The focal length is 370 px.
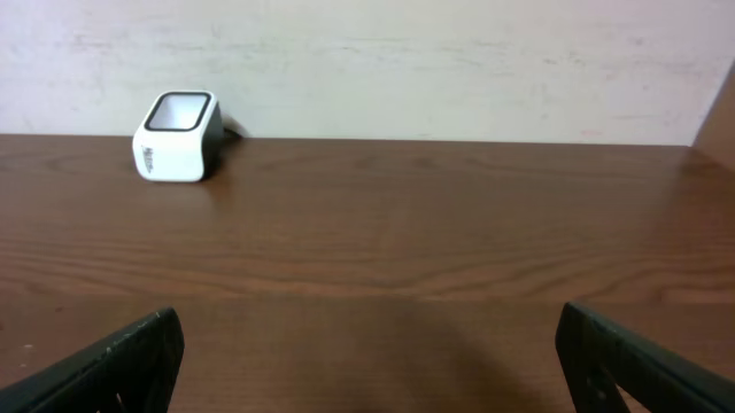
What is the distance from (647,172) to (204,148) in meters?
0.60

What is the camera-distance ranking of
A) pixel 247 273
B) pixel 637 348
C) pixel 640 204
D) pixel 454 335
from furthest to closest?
pixel 640 204 > pixel 247 273 > pixel 454 335 > pixel 637 348

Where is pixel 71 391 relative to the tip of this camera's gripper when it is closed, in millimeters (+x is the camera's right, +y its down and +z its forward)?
(-49, -4, -33)

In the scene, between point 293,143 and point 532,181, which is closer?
point 532,181

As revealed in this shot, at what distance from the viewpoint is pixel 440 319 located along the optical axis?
0.987ft

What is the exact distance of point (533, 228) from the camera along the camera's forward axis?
0.40 metres

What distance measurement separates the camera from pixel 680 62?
0.53 metres

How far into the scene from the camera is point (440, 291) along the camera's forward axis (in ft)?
1.07

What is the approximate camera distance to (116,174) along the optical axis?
0.50 meters

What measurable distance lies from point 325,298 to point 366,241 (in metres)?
0.09

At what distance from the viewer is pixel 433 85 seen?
55.8cm

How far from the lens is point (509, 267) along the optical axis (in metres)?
0.35

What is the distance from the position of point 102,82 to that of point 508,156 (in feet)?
2.06

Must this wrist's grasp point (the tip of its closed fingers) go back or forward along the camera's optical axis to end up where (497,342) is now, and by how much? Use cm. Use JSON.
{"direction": "forward", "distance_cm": 18.8}

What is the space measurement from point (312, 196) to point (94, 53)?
41.0cm

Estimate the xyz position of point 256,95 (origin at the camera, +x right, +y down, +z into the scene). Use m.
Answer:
(-0.165, -0.168, 0.572)

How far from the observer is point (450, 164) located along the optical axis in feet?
1.74

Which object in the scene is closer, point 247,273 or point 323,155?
point 247,273

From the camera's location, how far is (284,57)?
1.781 ft

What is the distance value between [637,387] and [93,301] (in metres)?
0.38

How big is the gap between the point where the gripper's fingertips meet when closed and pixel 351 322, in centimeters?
21.2

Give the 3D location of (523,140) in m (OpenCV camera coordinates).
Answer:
(0.256, -0.104, 0.599)

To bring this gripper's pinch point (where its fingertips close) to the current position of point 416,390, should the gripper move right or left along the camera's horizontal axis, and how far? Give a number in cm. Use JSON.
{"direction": "right", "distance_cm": 3.5}

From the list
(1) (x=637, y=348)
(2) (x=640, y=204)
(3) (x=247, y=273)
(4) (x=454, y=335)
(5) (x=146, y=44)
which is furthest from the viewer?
(5) (x=146, y=44)

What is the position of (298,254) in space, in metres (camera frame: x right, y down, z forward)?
(-0.065, 0.049, 0.369)

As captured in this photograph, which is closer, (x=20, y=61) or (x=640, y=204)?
(x=640, y=204)

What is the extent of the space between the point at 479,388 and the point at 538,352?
5.8cm
